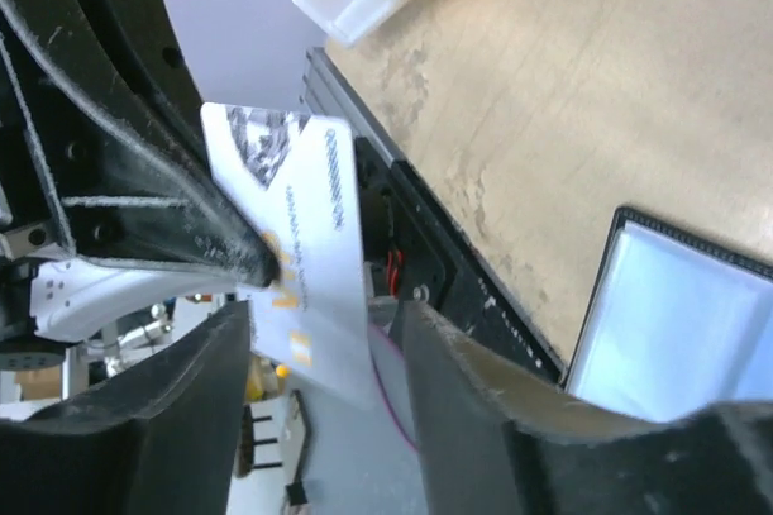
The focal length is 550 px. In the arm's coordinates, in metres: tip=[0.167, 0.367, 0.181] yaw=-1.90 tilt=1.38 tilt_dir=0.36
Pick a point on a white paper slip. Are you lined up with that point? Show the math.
White paper slip: pixel (284, 161)
Where the gripper would land if it went straight down: (334, 315)
Offset right in the image ~ 0.008 m (measured parallel to the ground, though from here the point appears left of the landing spot)
Offset up in the image ~ 0.040 m
Image right, in the arm's axes = (cos(yaw), sin(yaw)) = (cos(-1.90), sin(-1.90)) = (-0.323, -0.946)
Image up, in the arm's axes = (-sin(yaw), cos(yaw)) = (0.946, -0.323)
Move = offset right * image right + offset up * image up = 0.008 * (-0.323, -0.946) + 0.040 * (0.946, -0.323) = (0.035, -0.020) m
Goal = tip + move = (0.167, 0.367) + (0.035, -0.020) = (0.202, 0.347) m
Length of the move = sqrt(0.035**2 + (-0.020)**2) = 0.040 m
Lined up (within 0.02 m)? 0.040 >= 0.02, so no
